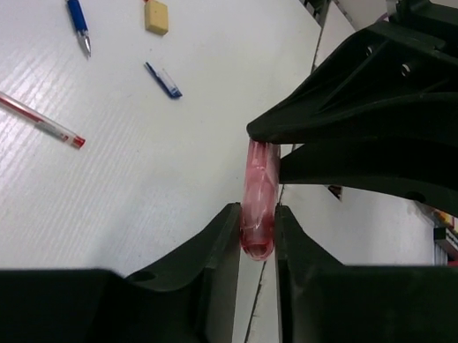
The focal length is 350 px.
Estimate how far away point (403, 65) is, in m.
0.147
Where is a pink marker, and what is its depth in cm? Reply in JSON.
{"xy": [260, 182], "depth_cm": 15.3}
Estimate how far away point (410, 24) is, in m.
0.157
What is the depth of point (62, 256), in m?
0.278
